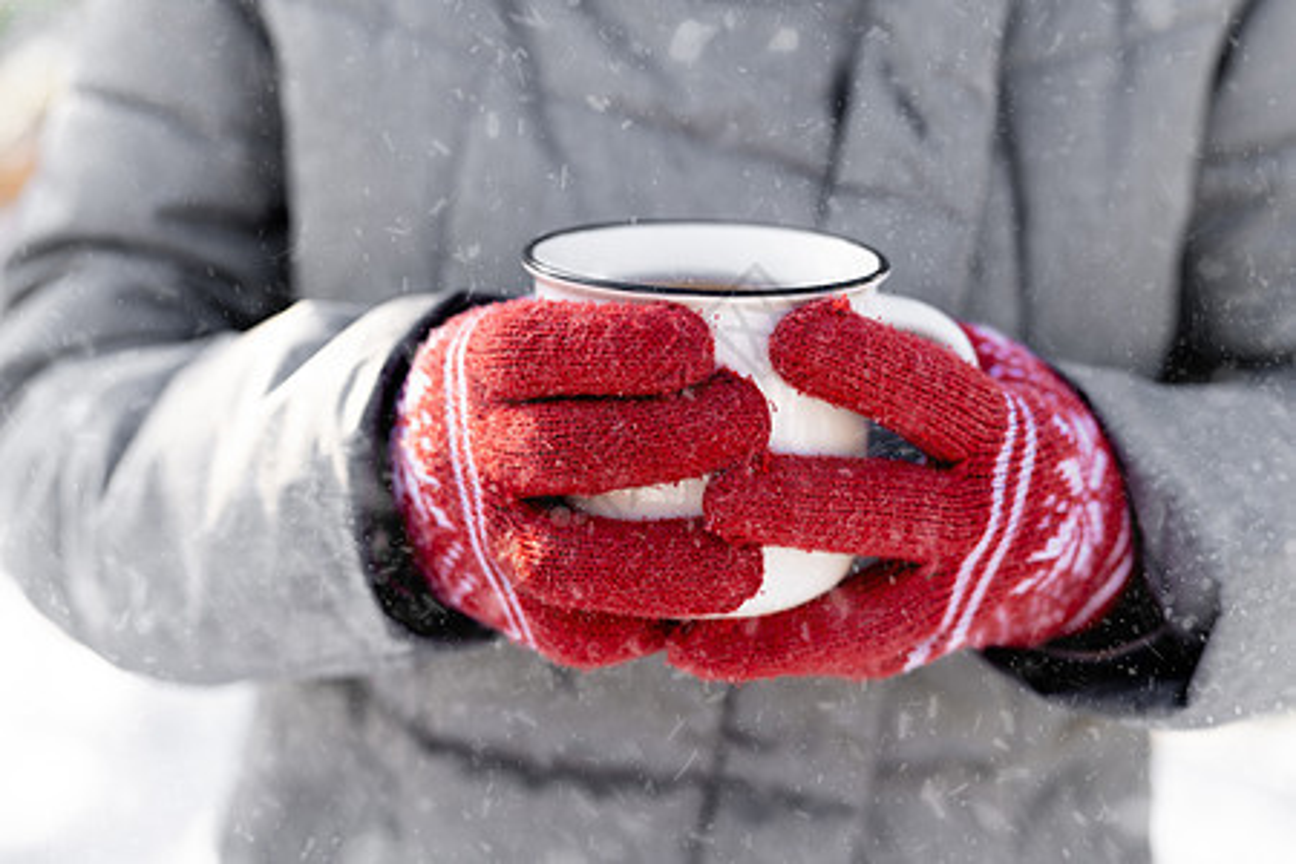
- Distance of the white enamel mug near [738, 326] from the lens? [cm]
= 37.6
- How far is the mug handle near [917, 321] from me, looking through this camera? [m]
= 0.396
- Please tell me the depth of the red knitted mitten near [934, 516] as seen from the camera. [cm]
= 39.2
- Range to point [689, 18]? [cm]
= 48.2
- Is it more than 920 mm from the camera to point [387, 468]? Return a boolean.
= false
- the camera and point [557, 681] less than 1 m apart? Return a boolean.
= true
